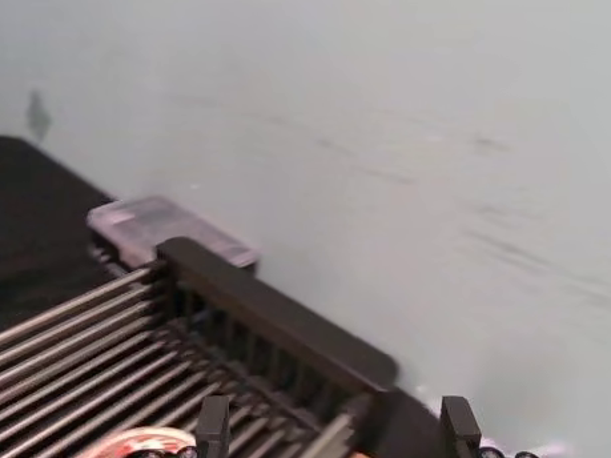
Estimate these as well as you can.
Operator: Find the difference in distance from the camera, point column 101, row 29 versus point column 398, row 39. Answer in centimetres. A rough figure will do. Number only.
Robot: 24
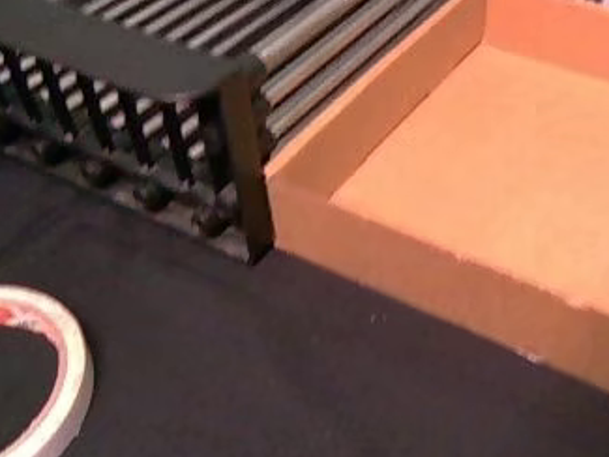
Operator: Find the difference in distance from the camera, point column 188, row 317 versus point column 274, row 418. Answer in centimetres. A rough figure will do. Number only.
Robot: 4
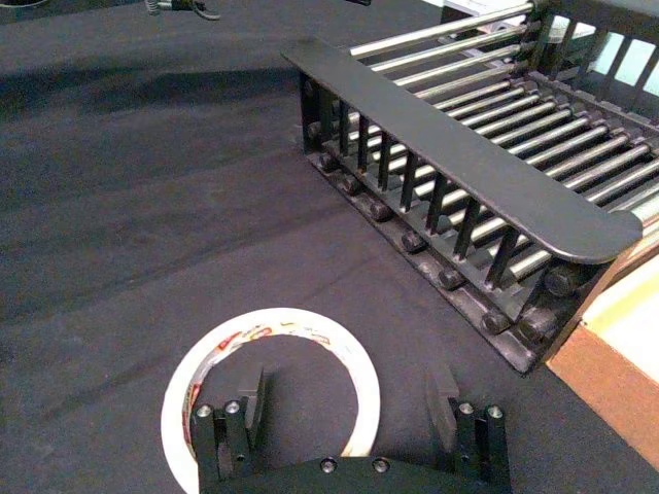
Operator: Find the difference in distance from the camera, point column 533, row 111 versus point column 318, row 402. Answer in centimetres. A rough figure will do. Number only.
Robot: 15
